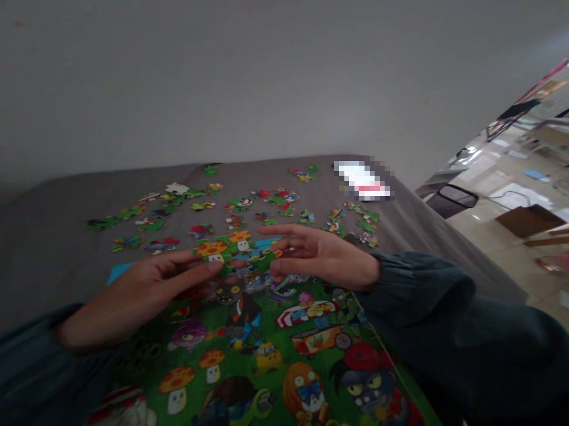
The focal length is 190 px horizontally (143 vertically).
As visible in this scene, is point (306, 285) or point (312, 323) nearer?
point (312, 323)

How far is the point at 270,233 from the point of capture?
0.230 m

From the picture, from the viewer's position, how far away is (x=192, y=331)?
0.688ft

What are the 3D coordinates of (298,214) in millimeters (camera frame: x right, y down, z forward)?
(26, 4, 345)

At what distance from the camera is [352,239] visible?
1.028 ft

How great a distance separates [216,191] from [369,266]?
1.011 feet

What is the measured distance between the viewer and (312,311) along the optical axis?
9.10 inches

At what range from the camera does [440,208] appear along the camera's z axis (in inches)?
46.39

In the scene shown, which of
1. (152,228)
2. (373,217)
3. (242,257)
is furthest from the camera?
(373,217)

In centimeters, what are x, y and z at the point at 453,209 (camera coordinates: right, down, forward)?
(106.0, -2.9, 112.2)

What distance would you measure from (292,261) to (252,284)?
98 millimetres

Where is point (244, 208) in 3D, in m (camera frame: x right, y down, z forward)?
(-0.070, -0.010, 0.343)

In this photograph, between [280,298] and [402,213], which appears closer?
[280,298]

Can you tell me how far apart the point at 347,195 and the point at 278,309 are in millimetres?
295

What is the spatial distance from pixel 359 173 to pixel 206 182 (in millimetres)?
328

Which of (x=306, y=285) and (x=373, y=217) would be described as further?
(x=373, y=217)

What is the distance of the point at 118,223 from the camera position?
0.303m

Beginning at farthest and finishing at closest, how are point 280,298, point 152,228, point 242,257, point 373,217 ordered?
point 373,217, point 152,228, point 280,298, point 242,257

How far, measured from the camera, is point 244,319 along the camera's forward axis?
219 millimetres

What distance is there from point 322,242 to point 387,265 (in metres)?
0.068

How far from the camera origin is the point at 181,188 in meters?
0.356

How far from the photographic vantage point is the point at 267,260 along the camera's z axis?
0.200 metres

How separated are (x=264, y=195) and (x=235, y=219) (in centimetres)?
8.6
